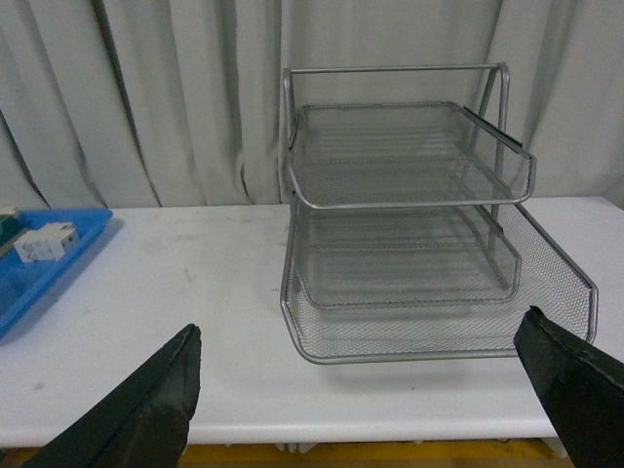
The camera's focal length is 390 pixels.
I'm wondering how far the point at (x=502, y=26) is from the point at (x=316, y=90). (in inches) about 11.7 in
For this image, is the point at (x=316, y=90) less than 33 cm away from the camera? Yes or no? no
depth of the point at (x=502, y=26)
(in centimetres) about 58.0 cm
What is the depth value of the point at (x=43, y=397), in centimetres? about 39.9 cm
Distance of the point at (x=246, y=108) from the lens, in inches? about 24.8 in
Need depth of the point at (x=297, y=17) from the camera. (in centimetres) about 57.5 cm
